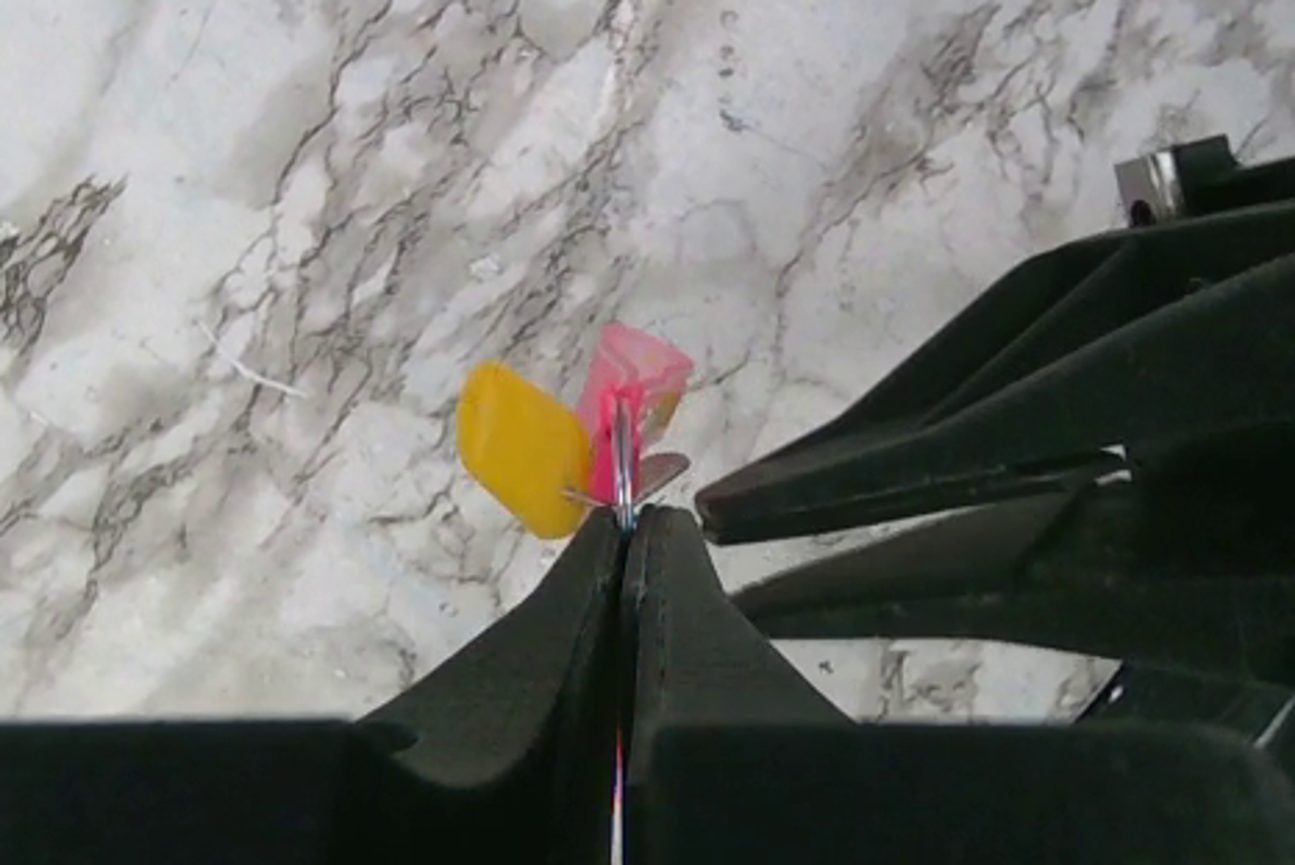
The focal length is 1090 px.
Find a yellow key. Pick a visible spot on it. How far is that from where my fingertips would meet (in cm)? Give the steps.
Where the fingertips would meet: pixel (635, 531), depth ~ 14.9 cm
Yellow key: pixel (521, 438), depth ~ 17.9 cm
Forward = object depth - fingertip depth = 17.9 - 14.9 = 3.0 cm
Right of the fingertips ~ -2.0 cm
Down from the fingertips ~ -1.2 cm
Total distance = sqrt(forward**2 + right**2 + down**2) = sqrt(3.0**2 + (-2.0)**2 + (-1.2)**2) = 3.8 cm
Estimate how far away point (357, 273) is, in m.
0.357
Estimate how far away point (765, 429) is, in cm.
38.6
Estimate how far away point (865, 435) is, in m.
0.169
